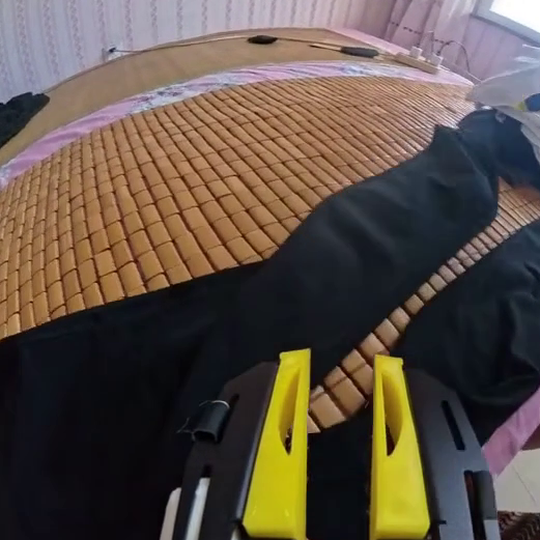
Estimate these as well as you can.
Input: Tell which is farther away: the spot at (350, 290) or the spot at (360, 519).
Output: The spot at (350, 290) is more distant.
Input: If I drew a straight line from the spot at (370, 296) to the spot at (84, 283), how long would it be? A rough figure will do.
Output: I get 0.39 metres.
Input: Is the spot at (370, 296) less than 0.2 metres away from where the picture was taken?
Output: no
Input: How far does the spot at (332, 360) lie from the point of view of this shot? A rough figure will do.
Output: Roughly 0.30 metres from the viewpoint.
Input: Which object, the spot at (284, 116) or the spot at (84, 283), has more distance to the camera?
Output: The spot at (284, 116).
Input: Can you measure the spot at (350, 290) to the spot at (284, 116)? A rough figure will do.
Output: Approximately 0.52 metres.
Input: What's the z-distance of the spot at (180, 270) from the camera? A rough figure will do.
Output: Its depth is about 0.39 metres.
Input: Checking: how far is the spot at (360, 519) from the spot at (180, 270)? A rough figure will do.
Output: Around 0.35 metres.
